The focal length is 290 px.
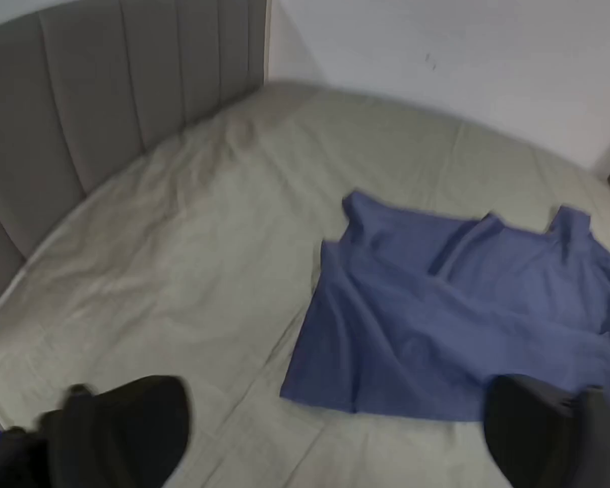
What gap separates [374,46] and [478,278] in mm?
857

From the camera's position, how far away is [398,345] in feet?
0.858

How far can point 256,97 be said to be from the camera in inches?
28.89

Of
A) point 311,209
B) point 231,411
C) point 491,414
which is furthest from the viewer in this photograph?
point 311,209

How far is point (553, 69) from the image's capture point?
23.29 inches

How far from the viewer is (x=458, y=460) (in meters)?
0.187

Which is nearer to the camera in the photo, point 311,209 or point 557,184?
point 311,209

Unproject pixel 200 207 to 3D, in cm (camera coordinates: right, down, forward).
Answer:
(-15.0, -5.1, 39.2)

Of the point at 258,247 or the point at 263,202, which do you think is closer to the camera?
the point at 258,247

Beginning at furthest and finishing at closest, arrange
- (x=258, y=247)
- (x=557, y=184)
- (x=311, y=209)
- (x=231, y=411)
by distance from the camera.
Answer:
(x=557, y=184)
(x=311, y=209)
(x=258, y=247)
(x=231, y=411)

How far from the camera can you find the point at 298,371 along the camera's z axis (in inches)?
9.74

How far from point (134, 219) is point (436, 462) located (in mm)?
465

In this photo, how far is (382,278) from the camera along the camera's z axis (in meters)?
0.318

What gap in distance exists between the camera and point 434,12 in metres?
0.647

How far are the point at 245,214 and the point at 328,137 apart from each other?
28.1cm

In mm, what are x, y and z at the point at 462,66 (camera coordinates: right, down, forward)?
(509, -601, 736)

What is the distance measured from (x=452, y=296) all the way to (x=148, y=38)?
0.669 metres

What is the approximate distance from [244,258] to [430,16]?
0.933 m

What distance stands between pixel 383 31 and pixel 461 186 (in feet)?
2.154

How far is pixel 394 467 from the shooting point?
0.187m

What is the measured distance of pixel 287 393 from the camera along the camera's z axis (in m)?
0.233

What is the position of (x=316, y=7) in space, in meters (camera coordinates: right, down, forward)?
(0.016, -0.801, 0.755)

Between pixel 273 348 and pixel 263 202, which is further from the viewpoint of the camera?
pixel 263 202
